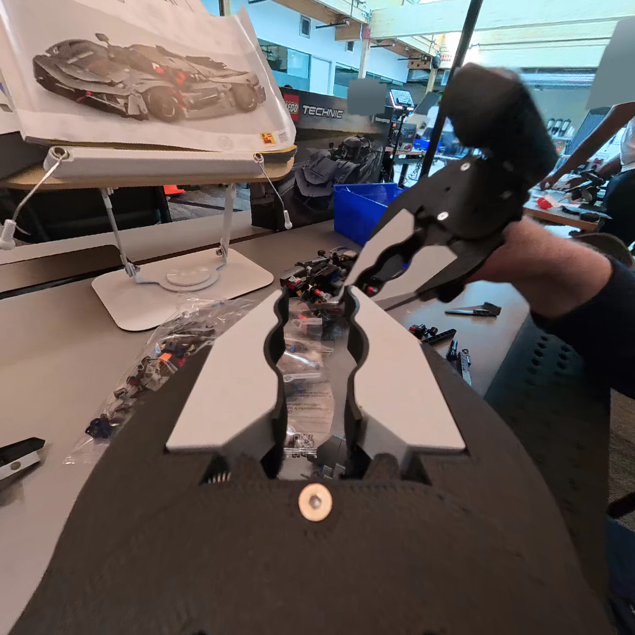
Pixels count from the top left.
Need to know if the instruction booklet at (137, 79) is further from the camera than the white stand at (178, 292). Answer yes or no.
no
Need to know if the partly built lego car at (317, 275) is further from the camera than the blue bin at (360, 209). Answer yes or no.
no
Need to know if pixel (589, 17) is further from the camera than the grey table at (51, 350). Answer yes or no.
yes
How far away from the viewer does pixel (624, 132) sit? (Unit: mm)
1383 mm
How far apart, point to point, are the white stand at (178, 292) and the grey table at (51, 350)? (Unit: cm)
14.9 cm
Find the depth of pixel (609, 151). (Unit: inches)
77.3 in
